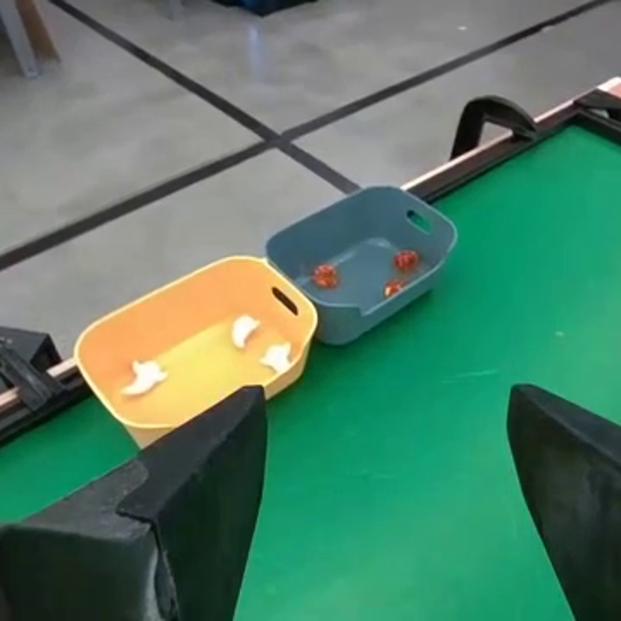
[request] From the tips of the fingers, how far forward along the approach axis is the pale orange tray located at (171, 328)?
[reply] 30.5 centimeters
[request] Along the approach direction, how far is the small orange pumpkin-like trinket located at (325, 276) past the fingertips?
[reply] 38.6 centimeters
[request] In this picture, the small orange pumpkin-like trinket located at (325, 276) is left of the gripper or right?
[reply] Left
[request] Looking at the image, how far left or right of the fingertips is the pale orange tray located at (171, 328)?
[reply] Left 13.9 centimeters
